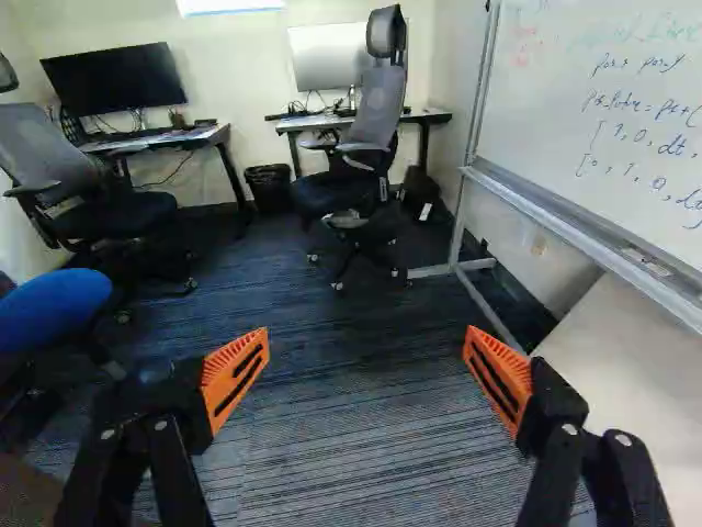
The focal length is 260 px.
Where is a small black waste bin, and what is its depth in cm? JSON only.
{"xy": [269, 180], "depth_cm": 219.8}
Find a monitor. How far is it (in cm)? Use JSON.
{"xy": [121, 79], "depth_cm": 170.3}
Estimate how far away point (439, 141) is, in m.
2.13
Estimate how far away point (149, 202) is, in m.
1.45
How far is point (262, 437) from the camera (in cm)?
95.0
